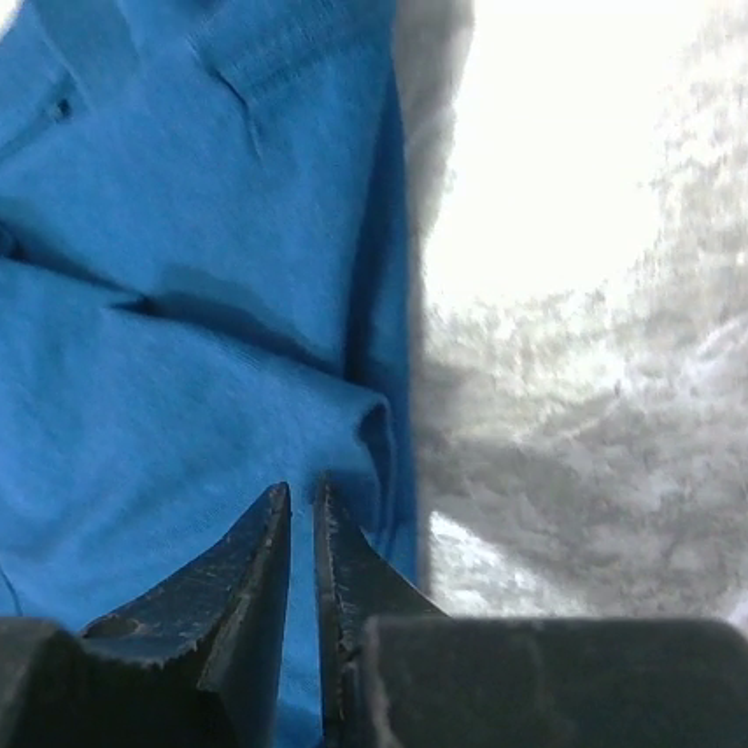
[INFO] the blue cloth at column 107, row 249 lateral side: left
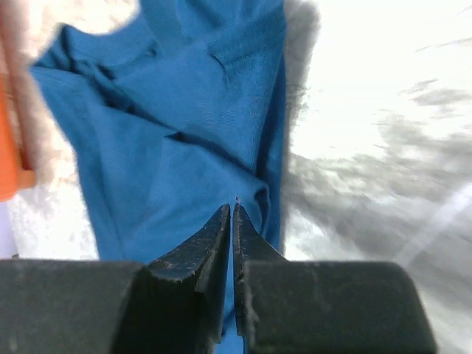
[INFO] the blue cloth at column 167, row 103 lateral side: left
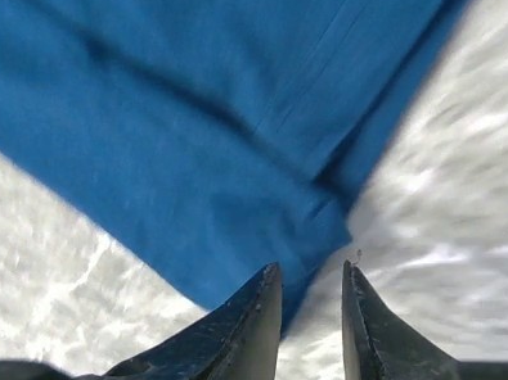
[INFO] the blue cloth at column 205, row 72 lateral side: left
